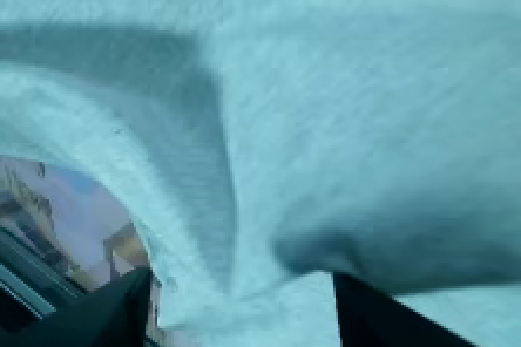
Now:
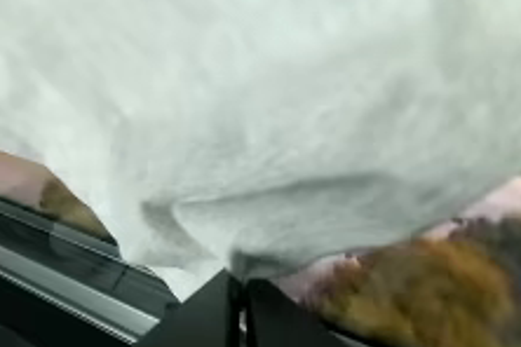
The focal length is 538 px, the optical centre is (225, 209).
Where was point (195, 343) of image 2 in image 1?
on the gripper
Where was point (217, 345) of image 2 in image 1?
on the gripper
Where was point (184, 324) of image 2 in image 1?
on the gripper
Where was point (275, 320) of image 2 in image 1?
on the gripper
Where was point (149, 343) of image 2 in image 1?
on the gripper
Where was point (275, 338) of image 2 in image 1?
on the gripper
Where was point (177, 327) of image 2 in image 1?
on the gripper
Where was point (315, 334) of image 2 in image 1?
on the gripper
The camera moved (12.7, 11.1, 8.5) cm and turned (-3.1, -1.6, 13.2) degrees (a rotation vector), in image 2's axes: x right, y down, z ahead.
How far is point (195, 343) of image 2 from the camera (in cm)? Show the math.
Match in image 1: it moves with the camera, so can't triangulate
Estimated depth ≈ 10.5 cm
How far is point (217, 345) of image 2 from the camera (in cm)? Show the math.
Match in image 1: it moves with the camera, so can't triangulate
Estimated depth ≈ 10.4 cm
